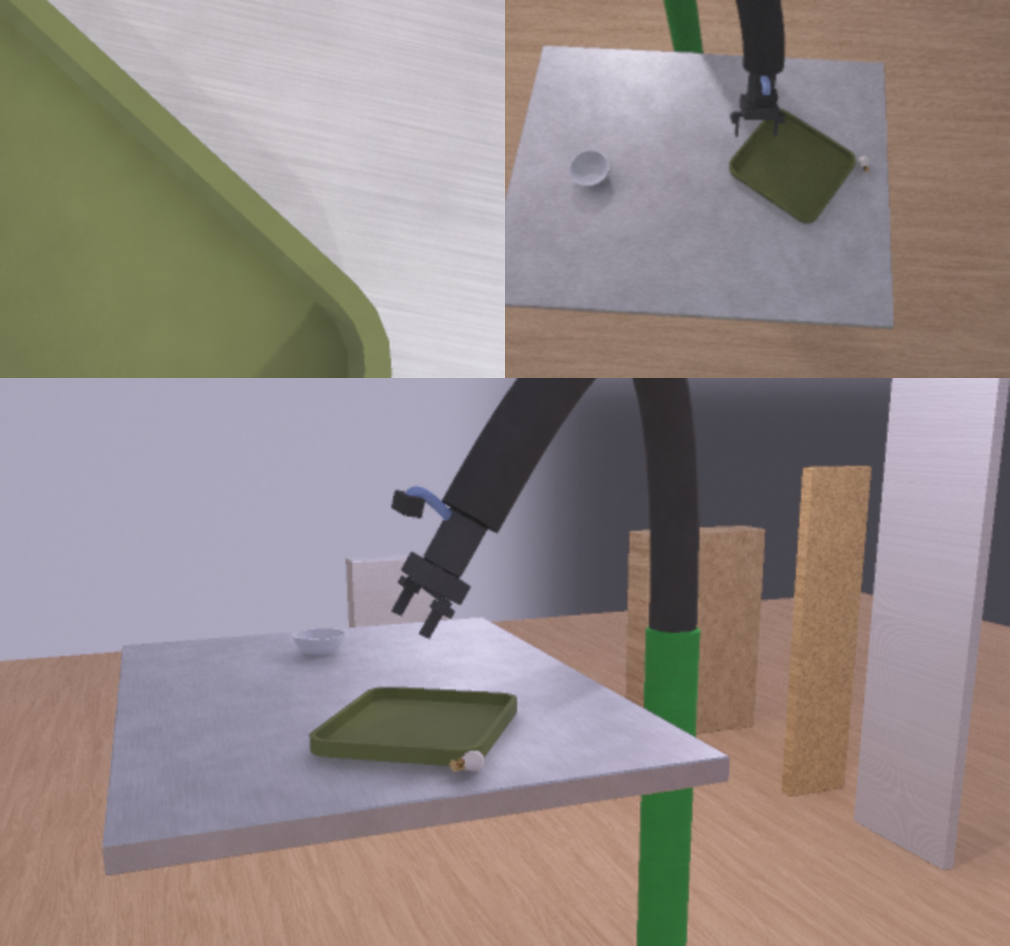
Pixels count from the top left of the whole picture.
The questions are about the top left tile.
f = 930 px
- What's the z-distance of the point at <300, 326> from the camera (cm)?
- ~24.4 centimetres.
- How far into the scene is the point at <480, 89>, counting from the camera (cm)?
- ~27.4 centimetres.
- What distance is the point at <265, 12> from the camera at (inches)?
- ~10.5 inches.
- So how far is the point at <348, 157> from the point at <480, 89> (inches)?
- ~1.8 inches.
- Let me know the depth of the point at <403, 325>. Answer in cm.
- ~25.3 centimetres.
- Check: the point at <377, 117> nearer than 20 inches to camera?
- Yes.
